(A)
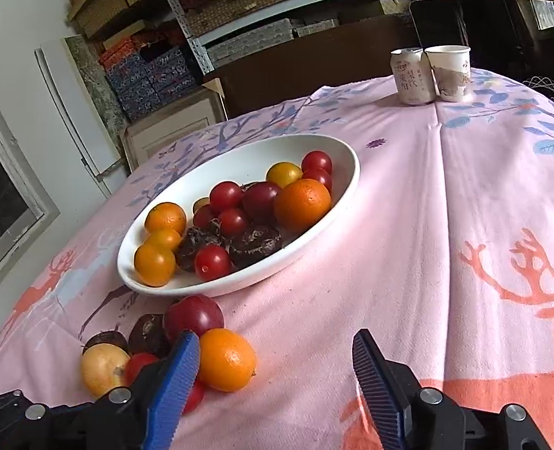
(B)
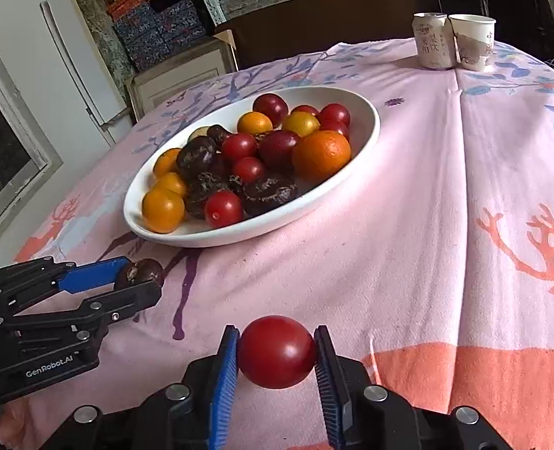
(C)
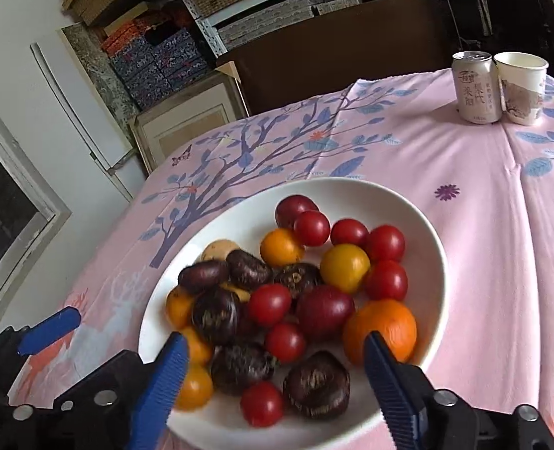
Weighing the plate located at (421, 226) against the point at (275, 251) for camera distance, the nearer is the plate located at (421, 226).
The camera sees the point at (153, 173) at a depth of 69.6cm.
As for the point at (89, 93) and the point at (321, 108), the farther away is the point at (89, 93).
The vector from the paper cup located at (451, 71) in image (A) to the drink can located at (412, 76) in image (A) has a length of 6.4cm.
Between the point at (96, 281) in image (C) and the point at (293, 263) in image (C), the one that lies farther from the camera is the point at (96, 281) in image (C).
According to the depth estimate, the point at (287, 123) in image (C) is 55.0cm from the camera.
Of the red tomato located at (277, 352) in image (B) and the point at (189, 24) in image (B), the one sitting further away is the point at (189, 24) in image (B).
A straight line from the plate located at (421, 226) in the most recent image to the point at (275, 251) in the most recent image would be 11.7cm long.
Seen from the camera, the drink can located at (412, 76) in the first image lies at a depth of 40.7cm.
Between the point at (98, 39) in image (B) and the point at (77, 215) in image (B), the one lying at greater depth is the point at (98, 39) in image (B).
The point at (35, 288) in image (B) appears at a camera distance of 15.9cm.
